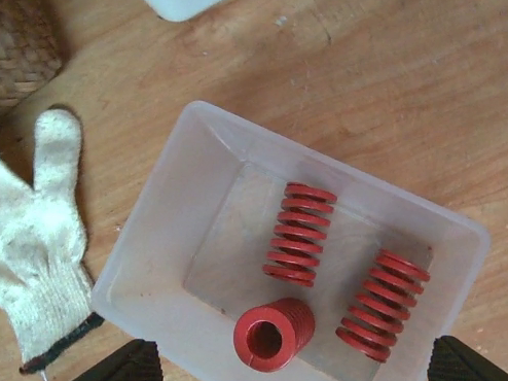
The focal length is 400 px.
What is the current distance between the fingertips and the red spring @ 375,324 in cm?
11.0
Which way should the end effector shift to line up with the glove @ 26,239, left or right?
left
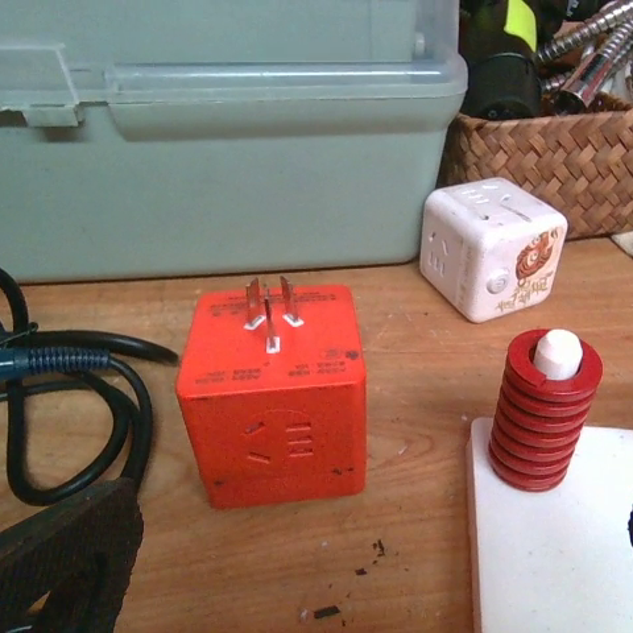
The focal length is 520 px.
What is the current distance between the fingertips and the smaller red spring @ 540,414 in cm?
7.7
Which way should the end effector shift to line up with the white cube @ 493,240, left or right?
right
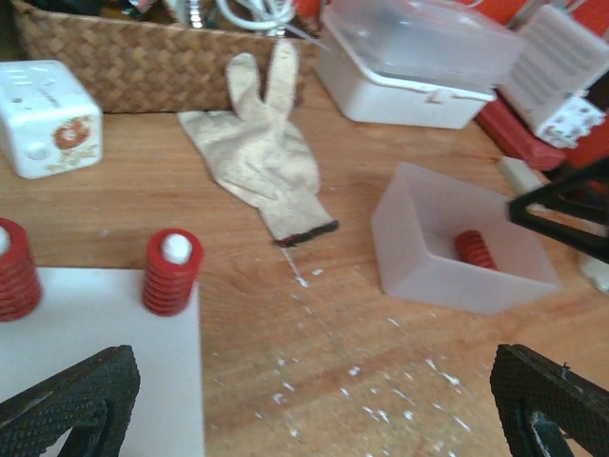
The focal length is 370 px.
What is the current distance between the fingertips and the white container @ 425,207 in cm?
30.8
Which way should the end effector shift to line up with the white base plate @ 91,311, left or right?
left
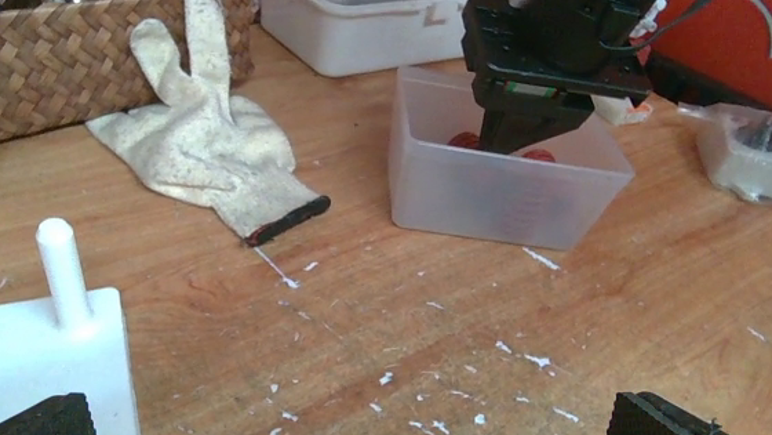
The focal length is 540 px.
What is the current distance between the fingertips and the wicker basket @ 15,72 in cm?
34.8
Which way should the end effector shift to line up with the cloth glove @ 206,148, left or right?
left
